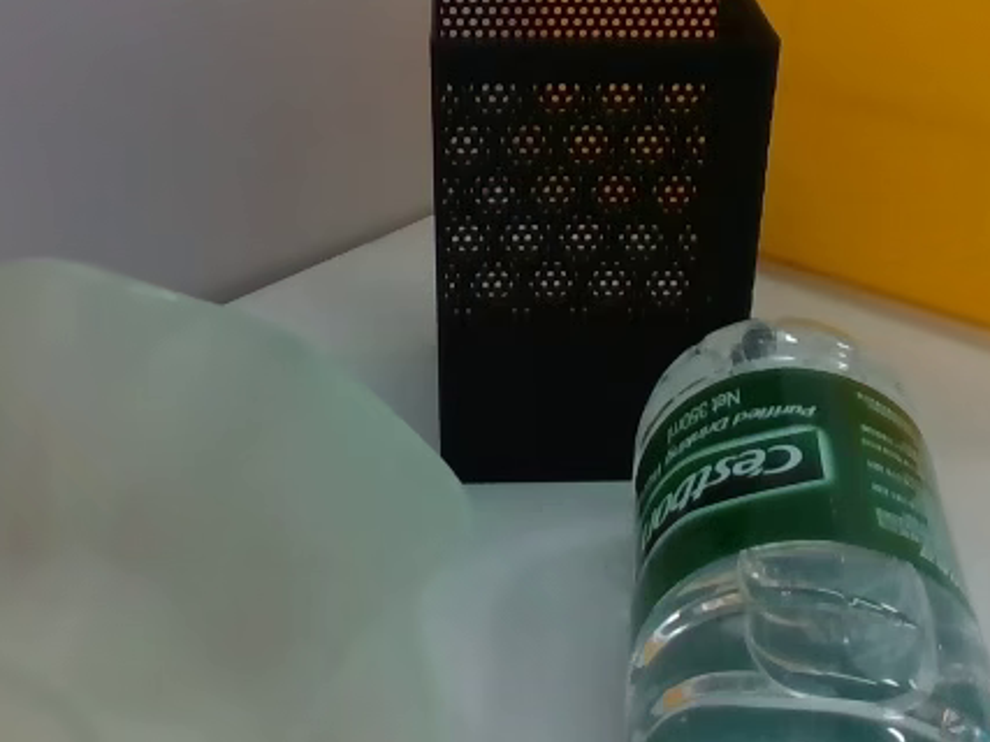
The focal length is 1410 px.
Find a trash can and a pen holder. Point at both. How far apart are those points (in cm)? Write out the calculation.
Trash can: at (944, 42), depth ≈ 37.0 cm
Pen holder: at (592, 207), depth ≈ 30.2 cm
Offset across the image ≈ 10.6 cm
Depth offset = 37.0 - 30.2 = 6.8 cm
Distance = sqrt(offset across the image^2 + depth offset^2) = sqrt(10.6^2 + 6.8^2) = 12.6 cm
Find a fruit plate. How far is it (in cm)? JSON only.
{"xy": [133, 553], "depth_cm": 29.6}
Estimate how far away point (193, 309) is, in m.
0.286
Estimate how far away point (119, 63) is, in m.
0.355
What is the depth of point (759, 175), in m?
0.296
